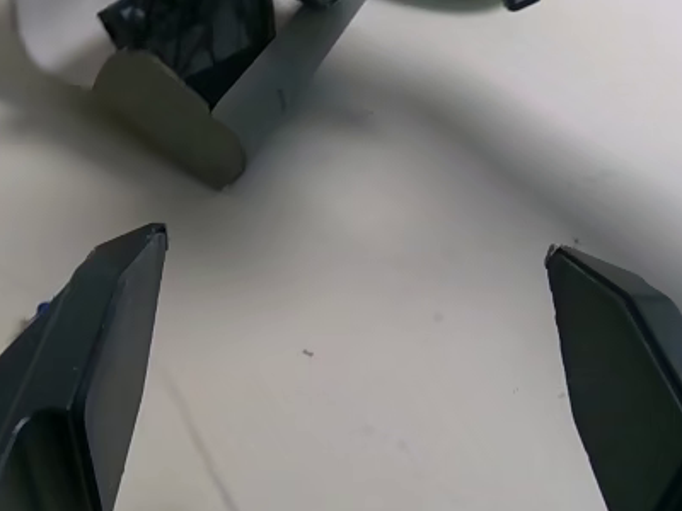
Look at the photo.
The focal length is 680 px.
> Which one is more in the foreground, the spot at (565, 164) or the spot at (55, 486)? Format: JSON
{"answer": "spot at (55, 486)"}
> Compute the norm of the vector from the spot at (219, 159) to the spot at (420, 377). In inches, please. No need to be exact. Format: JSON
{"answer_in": 4}
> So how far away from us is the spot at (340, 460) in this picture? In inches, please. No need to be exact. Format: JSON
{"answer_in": 8}
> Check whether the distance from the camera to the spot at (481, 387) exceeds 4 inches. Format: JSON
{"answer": true}
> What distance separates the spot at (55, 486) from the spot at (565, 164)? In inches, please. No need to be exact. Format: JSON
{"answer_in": 12}
